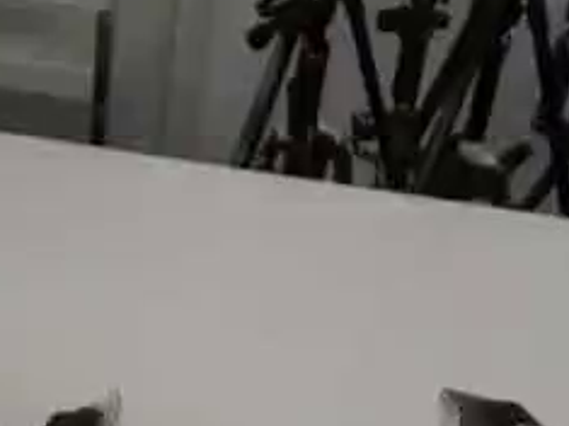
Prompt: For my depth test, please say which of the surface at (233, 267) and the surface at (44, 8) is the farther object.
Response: The surface at (44, 8).

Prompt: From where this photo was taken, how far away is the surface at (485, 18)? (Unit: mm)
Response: 1140 millimeters.

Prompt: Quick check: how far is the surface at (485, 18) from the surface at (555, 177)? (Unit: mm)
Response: 291 millimeters.

